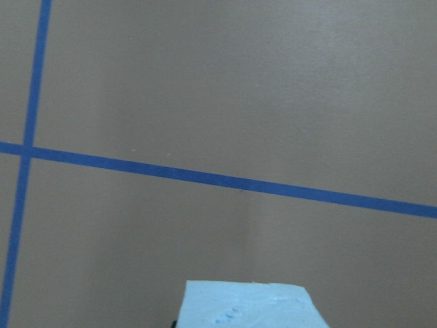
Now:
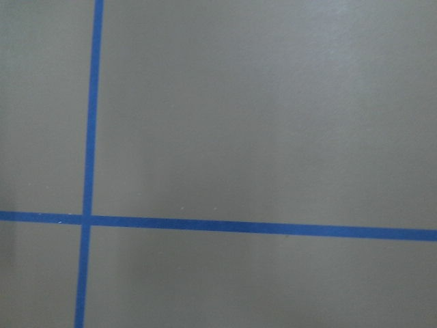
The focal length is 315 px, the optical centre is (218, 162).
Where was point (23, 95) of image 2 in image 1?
out of view
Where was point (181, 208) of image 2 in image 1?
[133, 150]
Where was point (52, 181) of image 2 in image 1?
out of view
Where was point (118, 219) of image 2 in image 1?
[62, 154]
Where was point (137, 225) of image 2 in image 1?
[83, 163]
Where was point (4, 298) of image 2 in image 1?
out of view
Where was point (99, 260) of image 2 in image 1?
[36, 196]
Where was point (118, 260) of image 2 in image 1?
[58, 197]
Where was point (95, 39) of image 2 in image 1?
out of view
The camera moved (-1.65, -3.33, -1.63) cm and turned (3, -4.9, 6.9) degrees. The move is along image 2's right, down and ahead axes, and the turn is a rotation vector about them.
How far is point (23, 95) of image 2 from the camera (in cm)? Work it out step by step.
Same point in image 1: out of view, so can't triangulate
Depth by eye ≈ 33.9 cm
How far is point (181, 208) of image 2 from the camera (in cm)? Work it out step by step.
Same point in image 1: (133, 150)
Lens distortion: small
Corrected for the turn = (133, 150) rotated by (-3, 4.9, -6.9) degrees = (161, 175)
Shift in y = 175 - 208 = -33 px
Pixels from centre = 175 - 162 = 13 px
Depth = (focal length × move down - pixels from centre × move ahead) / shift = (315 × (-3.33) - 13 × (-1.63)) / (-33) = (-1048.95 - (-21.19)) / (-33) = -1027.76 / (-33) = 31.1 cm
